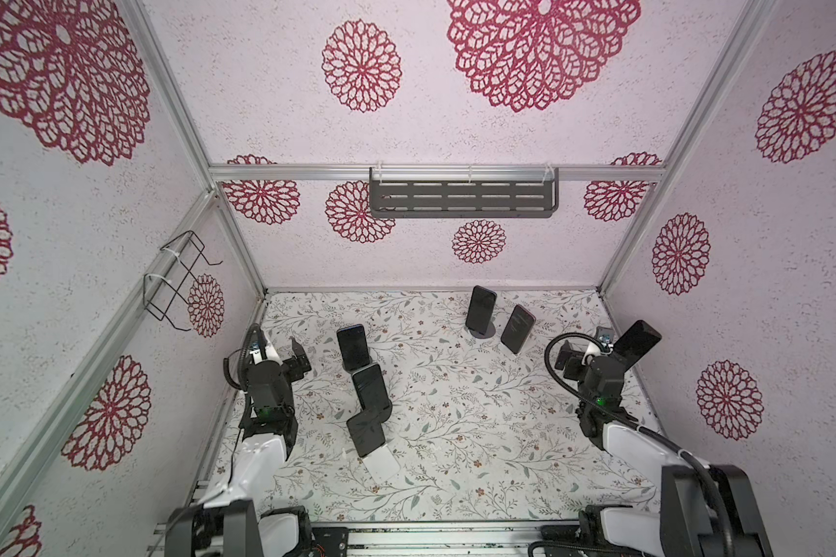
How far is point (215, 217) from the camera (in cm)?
102.6
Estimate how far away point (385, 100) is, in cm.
83.4
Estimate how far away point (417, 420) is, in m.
0.944
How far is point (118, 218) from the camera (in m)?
0.684
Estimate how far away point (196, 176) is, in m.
0.927
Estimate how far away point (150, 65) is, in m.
0.748
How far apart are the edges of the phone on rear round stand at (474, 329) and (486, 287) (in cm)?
15.4
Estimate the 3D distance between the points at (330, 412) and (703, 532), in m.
0.770
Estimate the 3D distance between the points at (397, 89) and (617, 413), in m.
0.824
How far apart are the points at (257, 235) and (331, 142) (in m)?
0.388
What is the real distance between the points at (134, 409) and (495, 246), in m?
1.017
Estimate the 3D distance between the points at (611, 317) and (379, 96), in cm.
98.6
